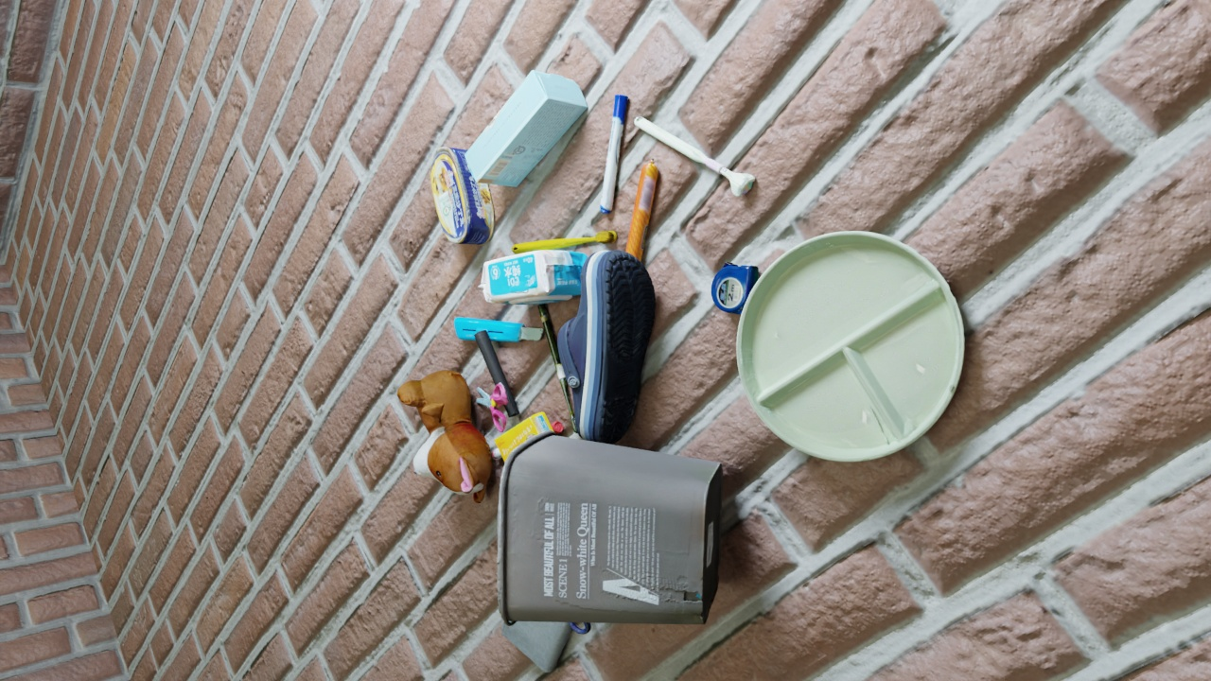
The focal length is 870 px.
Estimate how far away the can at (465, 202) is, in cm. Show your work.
Opposite edges: (453, 148), (472, 244)
True size parallel to the image plane ≈ 14.3 cm
Apparent size = √((472 - 453)² + (244 - 148)²) = 98 px
Distance = focal length · true size / apparent size = 870 · 14.3 / 98 = 126.9 cm
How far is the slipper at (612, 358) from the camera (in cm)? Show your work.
Opposite edges: (622, 250), (584, 438)
True size parallel to the image plane ≈ 23.4 cm
Apparent size = √((622 - 584)² + (438 - 250)²) = 192 px
Distance = focal length · true size / apparent size = 870 · 23.4 / 192 = 106.0 cm
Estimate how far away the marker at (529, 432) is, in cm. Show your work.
Opposite edges: (494, 456), (562, 423)
True size parallel to the image plane ≈ 10.6 cm
Apparent size = √((562 - 494)² + (456 - 423)²) = 76 px
Distance = focal length · true size / apparent size = 870 · 10.6 / 76 = 121.3 cm
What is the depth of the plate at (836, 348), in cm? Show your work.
Opposite edges: (850, 231), (850, 462)
True size parallel to the image plane ≈ 23.1 cm
Apparent size = 462 - 231 = 231 px
Distance = focal length · true size / apparent size = 870 · 23.1 / 231 = 87.0 cm
